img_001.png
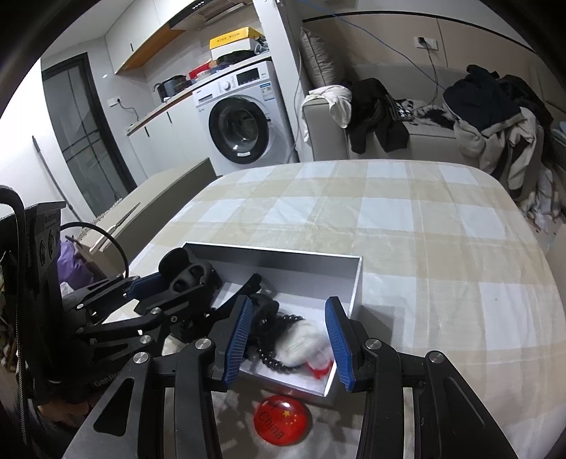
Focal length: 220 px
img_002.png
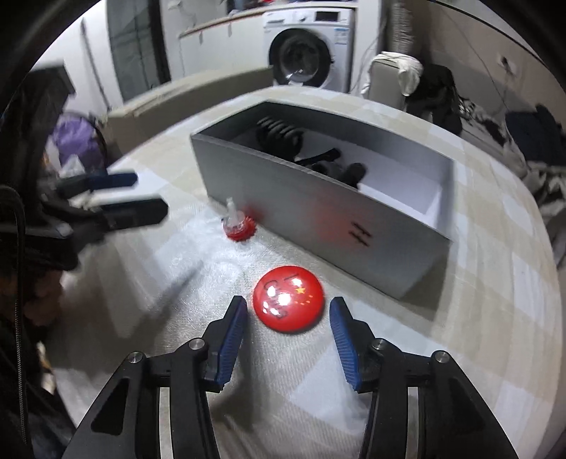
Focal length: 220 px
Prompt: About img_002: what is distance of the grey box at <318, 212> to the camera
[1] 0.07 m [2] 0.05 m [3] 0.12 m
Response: [3] 0.12 m

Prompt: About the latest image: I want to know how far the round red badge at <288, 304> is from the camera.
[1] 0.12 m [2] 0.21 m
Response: [1] 0.12 m

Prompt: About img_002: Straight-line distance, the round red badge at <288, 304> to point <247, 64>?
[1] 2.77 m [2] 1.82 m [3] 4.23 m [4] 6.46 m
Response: [2] 1.82 m

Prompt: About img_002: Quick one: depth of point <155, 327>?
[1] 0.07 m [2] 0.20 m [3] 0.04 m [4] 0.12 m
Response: [4] 0.12 m

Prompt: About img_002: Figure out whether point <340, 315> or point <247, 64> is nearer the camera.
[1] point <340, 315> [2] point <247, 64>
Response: [1] point <340, 315>

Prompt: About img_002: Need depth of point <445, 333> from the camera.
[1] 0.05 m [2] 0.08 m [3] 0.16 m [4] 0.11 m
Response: [4] 0.11 m

